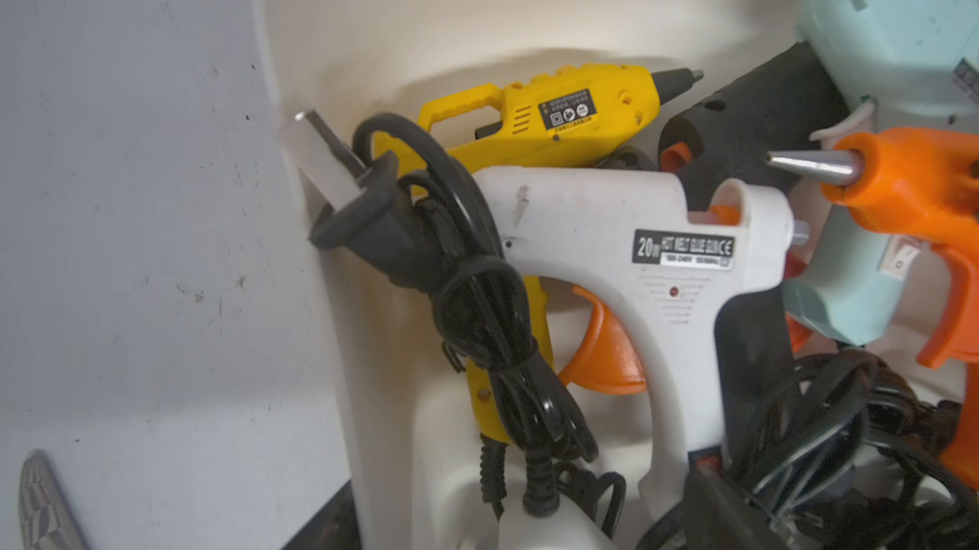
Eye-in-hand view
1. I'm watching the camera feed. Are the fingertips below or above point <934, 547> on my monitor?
above
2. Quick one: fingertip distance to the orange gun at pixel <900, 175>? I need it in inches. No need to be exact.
4 inches
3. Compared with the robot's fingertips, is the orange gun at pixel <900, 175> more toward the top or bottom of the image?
top
